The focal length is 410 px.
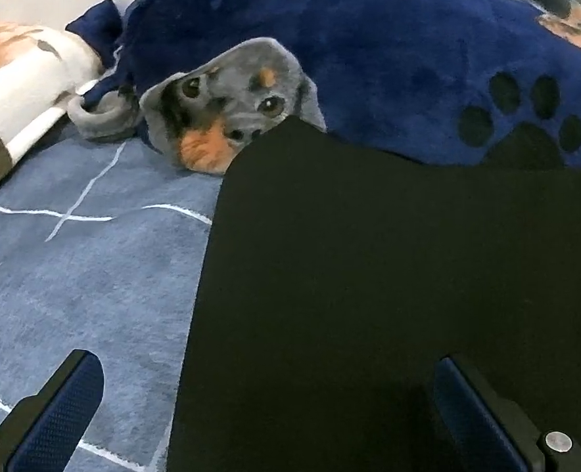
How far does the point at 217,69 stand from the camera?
0.218 metres

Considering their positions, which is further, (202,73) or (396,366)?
(202,73)

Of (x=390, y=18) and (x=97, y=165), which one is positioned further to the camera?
(x=97, y=165)

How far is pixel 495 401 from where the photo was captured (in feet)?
0.271

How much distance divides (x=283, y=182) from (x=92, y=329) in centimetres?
10.7

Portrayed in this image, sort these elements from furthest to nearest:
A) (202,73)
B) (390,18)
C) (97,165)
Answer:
(97,165), (202,73), (390,18)

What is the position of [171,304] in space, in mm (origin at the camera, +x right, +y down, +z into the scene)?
(-51, 30, 168)

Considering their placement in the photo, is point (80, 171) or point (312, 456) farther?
point (80, 171)

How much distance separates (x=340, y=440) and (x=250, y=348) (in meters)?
0.041

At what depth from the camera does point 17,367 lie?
13.7 centimetres

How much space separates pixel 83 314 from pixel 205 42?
7.40 inches

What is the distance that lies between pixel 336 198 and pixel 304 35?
10.0 centimetres

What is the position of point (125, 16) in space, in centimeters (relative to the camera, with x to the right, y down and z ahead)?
(-15.8, -21.6, 32.8)

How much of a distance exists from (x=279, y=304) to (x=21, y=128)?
0.253 m

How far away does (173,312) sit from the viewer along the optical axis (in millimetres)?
165

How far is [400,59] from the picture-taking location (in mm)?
191

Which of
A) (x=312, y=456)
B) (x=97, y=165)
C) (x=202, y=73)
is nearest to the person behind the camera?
(x=312, y=456)

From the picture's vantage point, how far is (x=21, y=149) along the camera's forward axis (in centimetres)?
24.9

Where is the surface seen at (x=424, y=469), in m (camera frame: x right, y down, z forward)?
(0.040, 0.067, 0.099)

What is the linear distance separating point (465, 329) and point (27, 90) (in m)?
0.328

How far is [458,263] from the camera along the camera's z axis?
5.78 inches

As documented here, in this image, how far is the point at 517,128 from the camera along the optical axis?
18.5 centimetres

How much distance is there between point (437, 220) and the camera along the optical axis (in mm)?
163
